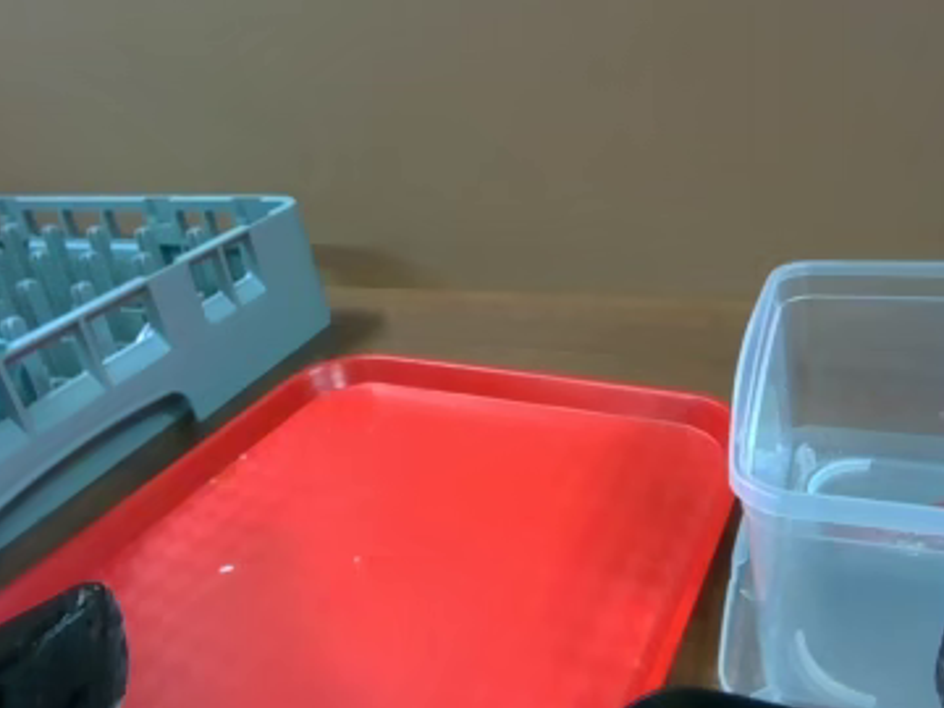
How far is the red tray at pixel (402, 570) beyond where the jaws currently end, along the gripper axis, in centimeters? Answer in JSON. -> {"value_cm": 23.2}
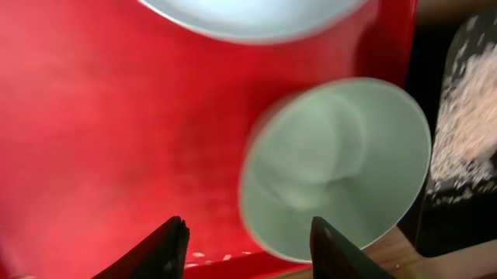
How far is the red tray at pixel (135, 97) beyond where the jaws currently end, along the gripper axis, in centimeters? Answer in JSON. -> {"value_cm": 7.7}
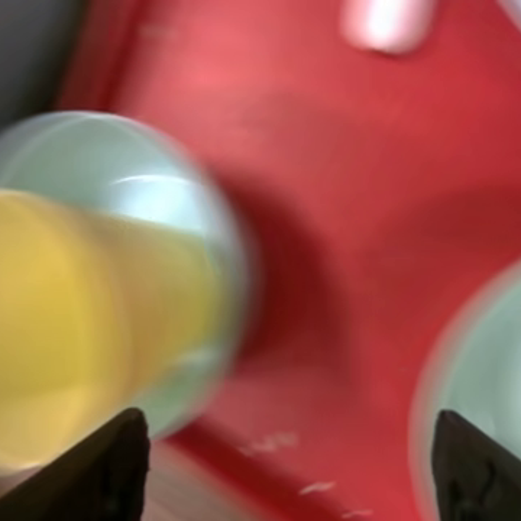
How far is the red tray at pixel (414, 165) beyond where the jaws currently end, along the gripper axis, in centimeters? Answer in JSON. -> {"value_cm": 9.9}
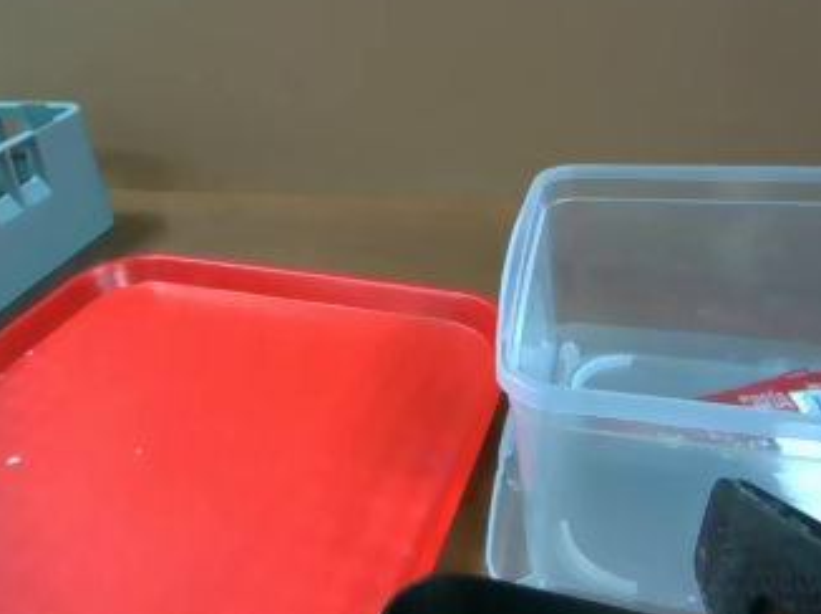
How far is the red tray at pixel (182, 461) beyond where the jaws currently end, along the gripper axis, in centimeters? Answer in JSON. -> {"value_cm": 23.2}
